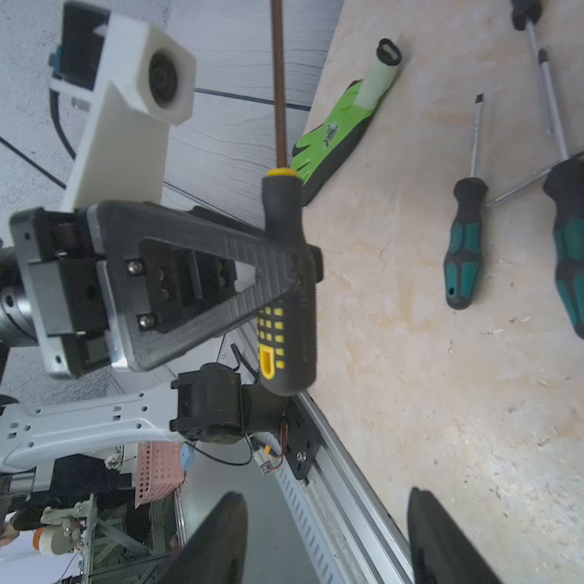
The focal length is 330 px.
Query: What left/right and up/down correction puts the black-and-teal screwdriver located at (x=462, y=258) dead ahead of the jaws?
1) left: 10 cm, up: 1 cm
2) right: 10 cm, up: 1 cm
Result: 2)
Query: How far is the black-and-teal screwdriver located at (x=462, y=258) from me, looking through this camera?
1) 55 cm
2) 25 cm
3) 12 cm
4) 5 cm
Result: 2)
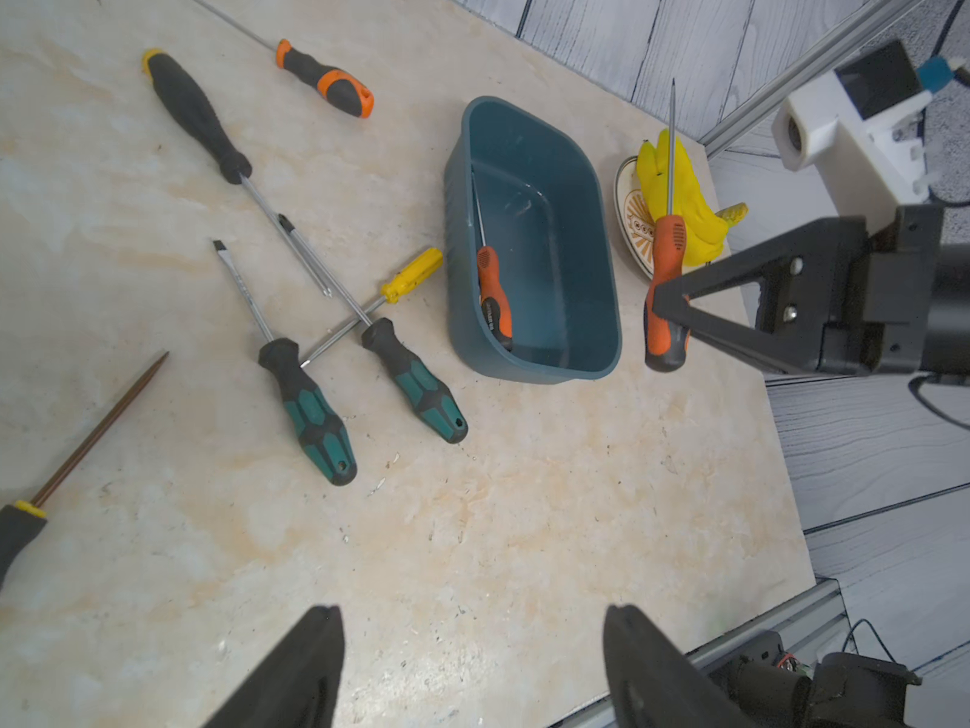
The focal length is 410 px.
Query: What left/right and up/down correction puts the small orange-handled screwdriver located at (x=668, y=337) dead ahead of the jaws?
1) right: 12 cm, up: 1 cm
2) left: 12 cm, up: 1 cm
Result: 1)
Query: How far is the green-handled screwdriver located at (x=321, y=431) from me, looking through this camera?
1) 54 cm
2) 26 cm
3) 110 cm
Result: 2)
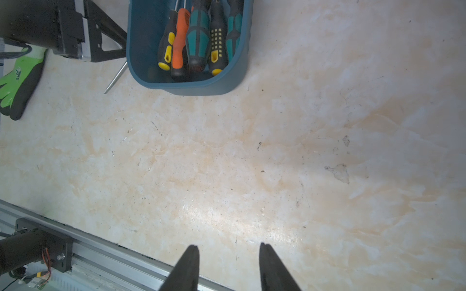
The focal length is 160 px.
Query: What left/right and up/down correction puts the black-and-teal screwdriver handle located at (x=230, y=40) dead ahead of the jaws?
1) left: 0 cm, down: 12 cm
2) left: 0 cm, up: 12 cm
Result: 2)
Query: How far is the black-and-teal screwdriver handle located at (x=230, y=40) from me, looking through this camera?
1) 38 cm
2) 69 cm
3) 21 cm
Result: 3)
